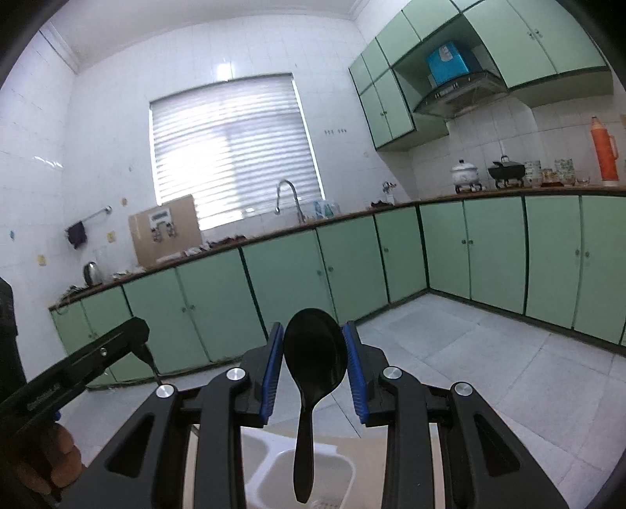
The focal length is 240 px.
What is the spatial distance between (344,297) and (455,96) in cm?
167.4

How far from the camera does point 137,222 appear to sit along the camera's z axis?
137.8cm

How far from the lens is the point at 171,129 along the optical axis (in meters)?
1.625

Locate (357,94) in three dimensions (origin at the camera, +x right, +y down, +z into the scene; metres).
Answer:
(0.481, -1.857, 2.075)

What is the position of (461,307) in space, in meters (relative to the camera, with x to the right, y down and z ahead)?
(1.084, 0.295, 1.500)

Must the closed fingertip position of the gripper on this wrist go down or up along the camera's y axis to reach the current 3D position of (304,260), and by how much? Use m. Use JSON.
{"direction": "up", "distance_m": 0.074}

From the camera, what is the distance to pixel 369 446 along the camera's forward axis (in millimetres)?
204

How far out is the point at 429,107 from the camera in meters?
1.366

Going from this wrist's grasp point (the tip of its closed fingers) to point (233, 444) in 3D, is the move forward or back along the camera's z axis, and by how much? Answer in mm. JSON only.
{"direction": "back", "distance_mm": 87}

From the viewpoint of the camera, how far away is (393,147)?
2126mm

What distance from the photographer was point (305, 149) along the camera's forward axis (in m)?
2.015

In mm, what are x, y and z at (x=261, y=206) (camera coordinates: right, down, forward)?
(-438, -508, 1967)

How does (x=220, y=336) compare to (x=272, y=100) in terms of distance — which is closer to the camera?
(x=220, y=336)

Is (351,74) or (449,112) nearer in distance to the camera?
(449,112)

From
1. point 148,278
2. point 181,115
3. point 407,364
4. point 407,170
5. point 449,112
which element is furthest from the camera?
point 407,170

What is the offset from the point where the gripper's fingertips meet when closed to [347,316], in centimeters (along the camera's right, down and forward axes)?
(24.3, 31.3, 154.1)

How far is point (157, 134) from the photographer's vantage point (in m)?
1.585

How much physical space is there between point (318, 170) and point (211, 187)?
37.75 inches

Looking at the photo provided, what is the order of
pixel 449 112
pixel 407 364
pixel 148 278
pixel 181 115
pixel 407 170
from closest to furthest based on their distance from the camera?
pixel 407 364, pixel 148 278, pixel 449 112, pixel 181 115, pixel 407 170

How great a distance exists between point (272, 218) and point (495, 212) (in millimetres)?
1687

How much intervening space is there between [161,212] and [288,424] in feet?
5.091

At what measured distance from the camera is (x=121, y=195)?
154.3 cm

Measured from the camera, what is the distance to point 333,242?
157.1 centimetres

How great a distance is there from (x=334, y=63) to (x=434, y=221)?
206.4 centimetres

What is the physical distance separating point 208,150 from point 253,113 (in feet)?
1.769

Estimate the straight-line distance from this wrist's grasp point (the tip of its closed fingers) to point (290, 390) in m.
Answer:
1.194

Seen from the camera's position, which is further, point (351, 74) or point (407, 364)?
point (351, 74)
